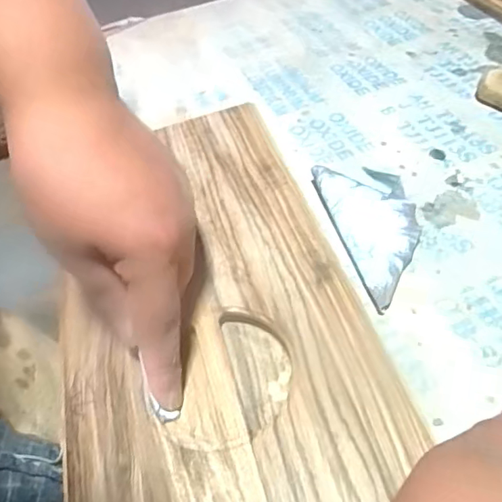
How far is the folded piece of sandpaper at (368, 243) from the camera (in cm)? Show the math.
Endpoints: (316, 165), (388, 308)
Actual size ≈ 9.8 cm
Size in the image = sqrt((388 - 316)^2 + (308 - 165)^2) = 160 px
Focal length ≈ 520 px
Distance = focal length * actual size / size in the image = 520 * 9.8 / 160 = 31.9 cm
